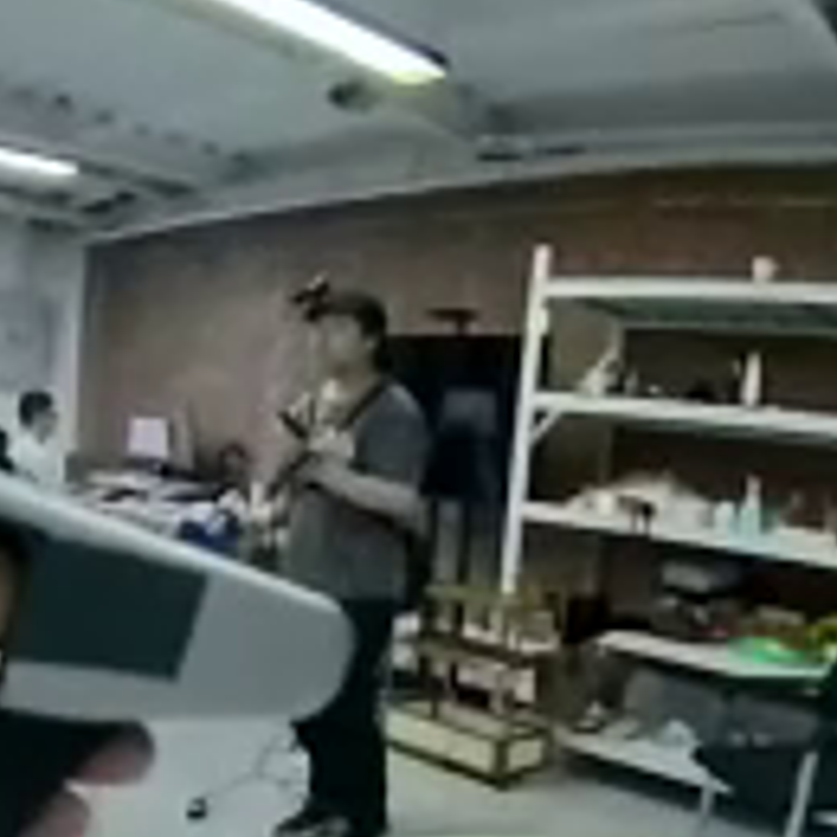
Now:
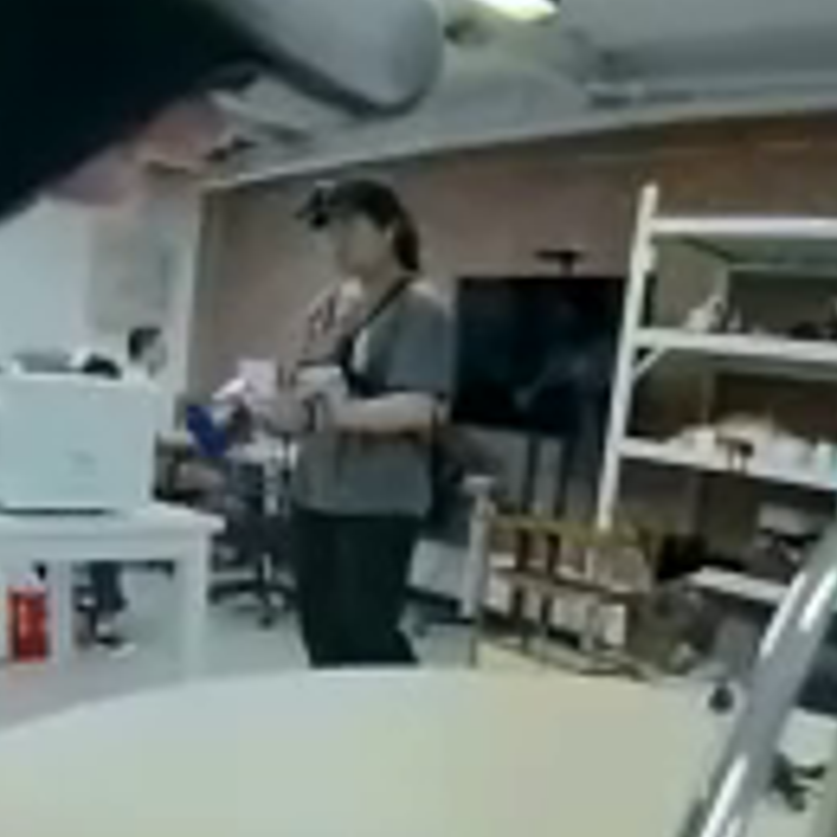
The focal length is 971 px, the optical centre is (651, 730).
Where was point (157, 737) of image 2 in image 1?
out of view
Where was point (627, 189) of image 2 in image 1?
[519, 248]
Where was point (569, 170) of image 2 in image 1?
[459, 223]
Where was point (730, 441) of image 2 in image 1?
[631, 502]
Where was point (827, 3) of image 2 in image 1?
[714, 59]
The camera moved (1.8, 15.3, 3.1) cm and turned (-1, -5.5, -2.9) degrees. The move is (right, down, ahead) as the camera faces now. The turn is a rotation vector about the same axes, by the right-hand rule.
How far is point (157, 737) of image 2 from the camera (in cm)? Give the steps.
Same point in image 1: out of view, so can't triangulate
Depth by eye ≈ 67.7 cm
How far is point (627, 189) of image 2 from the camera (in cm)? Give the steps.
Same point in image 1: (519, 248)
Lens distortion: too large to triangulate
Depth by eye ≈ 392.7 cm
